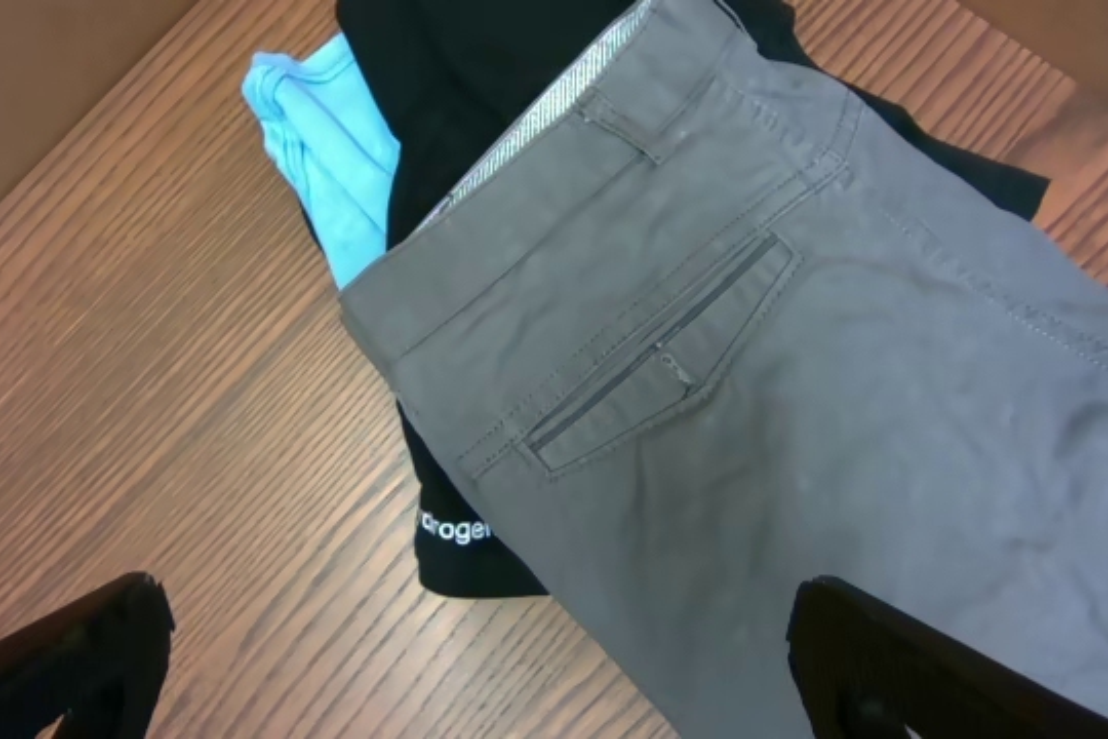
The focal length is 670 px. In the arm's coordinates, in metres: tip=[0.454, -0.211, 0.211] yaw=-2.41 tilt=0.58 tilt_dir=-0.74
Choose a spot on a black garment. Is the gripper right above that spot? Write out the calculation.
Black garment: pixel (485, 545)
Where the gripper would land: (507, 516)
Gap right in the image ≈ -0.009 m
Gap up in the image ≈ -0.013 m
Image right, in the arm's axes = (cos(yaw), sin(yaw)) = (cos(-2.41), sin(-2.41)) = (-0.744, -0.668)
Image up, in the arm's axes = (-sin(yaw), cos(yaw)) = (0.668, -0.744)
Move = gap right × image right + gap up × image up = -0.009 × (-0.744, -0.668) + (-0.013) × (0.668, -0.744) = (-0.002, 0.016) m
Target = tip + move = (0.454, -0.211) + (-0.002, 0.016) = (0.452, -0.195) m
Length of the move = √((-0.002)² + 0.016²) = 0.016 m
Lined up (within 0.02 m)? 0.016 < 0.02, so yes
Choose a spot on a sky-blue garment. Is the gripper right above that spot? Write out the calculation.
Sky-blue garment: pixel (321, 152)
Where the gripper would land: (507, 516)
Gap right in the image ≈ -0.089 m
Gap up in the image ≈ 0.169 m
Image right, in the arm's axes = (cos(yaw), sin(yaw)) = (cos(-2.41), sin(-2.41)) = (-0.744, -0.668)
Image up, in the arm's axes = (-sin(yaw), cos(yaw)) = (0.668, -0.744)
Move = gap right × image right + gap up × image up = -0.089 × (-0.744, -0.668) + 0.169 × (0.668, -0.744) = (0.179, -0.066) m
Target = tip + move = (0.454, -0.211) + (0.179, -0.066) = (0.633, -0.277) m
Length of the move = √(0.179² + (-0.066)²) = 0.191 m
Lined up (within 0.02 m)? 0.191 ≥ 0.02, so no
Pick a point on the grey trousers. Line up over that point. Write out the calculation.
Grey trousers: pixel (793, 370)
Where the gripper would land: (507, 516)
Gap right in the image ≈ 0.109 m
Gap up in the image ≈ 0.057 m
Image right, in the arm's axes = (cos(yaw), sin(yaw)) = (cos(-2.41), sin(-2.41)) = (-0.744, -0.668)
Image up, in the arm's axes = (-sin(yaw), cos(yaw)) = (0.668, -0.744)
Move = gap right × image right + gap up × image up = 0.109 × (-0.744, -0.668) + 0.057 × (0.668, -0.744) = (-0.043, -0.115) m
Target = tip + move = (0.454, -0.211) + (-0.043, -0.115) = (0.411, -0.326) m
Length of the move = √((-0.043)² + (-0.115)²) = 0.123 m
Lined up to begin with (within 0.02 m)? 0.123 ≥ 0.02, so no
